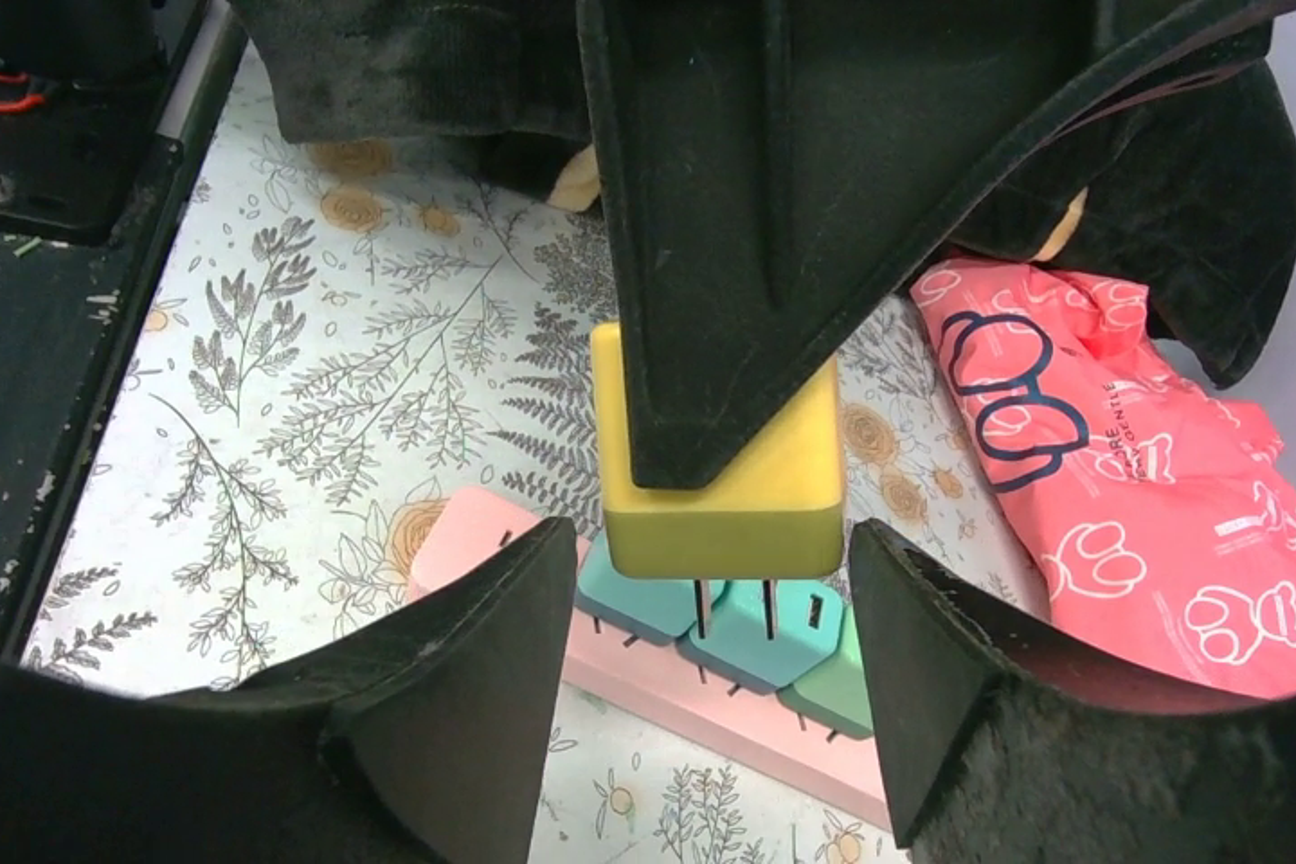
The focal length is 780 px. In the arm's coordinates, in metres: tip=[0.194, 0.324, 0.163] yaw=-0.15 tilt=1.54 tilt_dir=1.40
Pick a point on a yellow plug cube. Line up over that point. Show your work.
Yellow plug cube: at (756, 526)
Where the gripper would land: (710, 536)
Gap right in the picture ≈ -0.003 m
Gap up in the picture ≈ -0.009 m
Picture right, in the arm's axes = (cos(yaw), sin(yaw)) = (cos(-0.15), sin(-0.15)) = (0.989, -0.149)
Picture up, in the arm's axes = (-sin(yaw), cos(yaw)) = (0.149, 0.989)
Move = gap right × picture right + gap up × picture up = -0.003 × (0.989, -0.149) + (-0.009) × (0.149, 0.989) = (-0.004, -0.008) m
Target = tip + move = (0.194, 0.324) + (-0.004, -0.008) = (0.190, 0.316) m
Length of the move = √((-0.004)² + (-0.008)²) = 0.009 m
Lined up already (within 0.02 m)? 0.009 < 0.02, so yes
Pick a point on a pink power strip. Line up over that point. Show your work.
Pink power strip: at (625, 670)
Where the gripper would land: (710, 536)
Gap right in the picture ≈ 0.028 m (measured parallel to the ground, though from here the point appears left of the landing spot)
Gap up in the picture ≈ 0.024 m (measured parallel to the ground, though from here the point appears below the landing spot)
Picture right, in the arm's axes = (cos(yaw), sin(yaw)) = (cos(-0.15), sin(-0.15)) = (0.989, -0.149)
Picture up, in the arm's axes = (-sin(yaw), cos(yaw)) = (0.149, 0.989)
Move = gap right × picture right + gap up × picture up = 0.028 × (0.989, -0.149) + 0.024 × (0.149, 0.989) = (0.031, 0.020) m
Target = tip + move = (0.194, 0.324) + (0.031, 0.020) = (0.225, 0.344) m
Length of the move = √(0.031² + 0.020²) = 0.037 m
Lined up already (within 0.02 m)? 0.037 ≥ 0.02, so no
